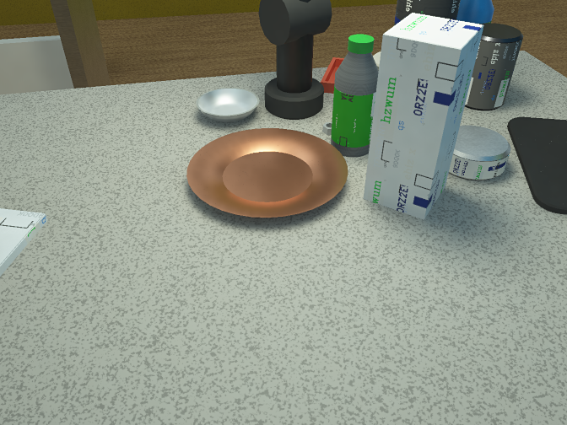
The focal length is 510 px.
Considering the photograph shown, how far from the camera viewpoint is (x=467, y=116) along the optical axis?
29.89 inches

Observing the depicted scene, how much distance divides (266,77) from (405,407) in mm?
627

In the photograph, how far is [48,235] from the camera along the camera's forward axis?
0.548 metres

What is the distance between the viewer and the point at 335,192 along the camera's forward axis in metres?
0.583

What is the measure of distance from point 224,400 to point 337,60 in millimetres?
661

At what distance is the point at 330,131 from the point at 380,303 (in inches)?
12.28

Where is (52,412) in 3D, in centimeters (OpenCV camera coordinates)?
(-17.5, 15.2, 38.7)

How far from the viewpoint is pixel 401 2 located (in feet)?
2.383

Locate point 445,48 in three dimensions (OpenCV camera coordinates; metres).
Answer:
(0.145, -0.146, 0.454)

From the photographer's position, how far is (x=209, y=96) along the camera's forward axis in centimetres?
77.4

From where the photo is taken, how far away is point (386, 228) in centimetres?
55.6

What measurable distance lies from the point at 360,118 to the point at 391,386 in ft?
1.132

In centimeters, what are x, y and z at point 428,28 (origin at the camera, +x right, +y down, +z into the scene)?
(13.9, -17.7, 48.9)

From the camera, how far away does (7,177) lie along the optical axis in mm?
635

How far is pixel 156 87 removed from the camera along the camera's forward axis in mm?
842

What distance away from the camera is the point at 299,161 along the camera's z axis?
656mm
